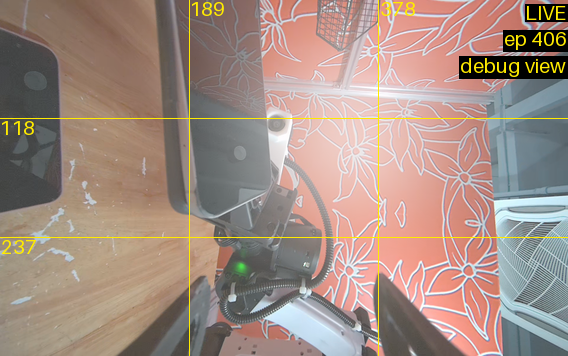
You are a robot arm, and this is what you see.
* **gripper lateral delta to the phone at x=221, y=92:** Left 35 millimetres
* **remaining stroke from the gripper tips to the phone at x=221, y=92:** 55 millimetres
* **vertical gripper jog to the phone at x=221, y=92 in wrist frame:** Up 75 millimetres
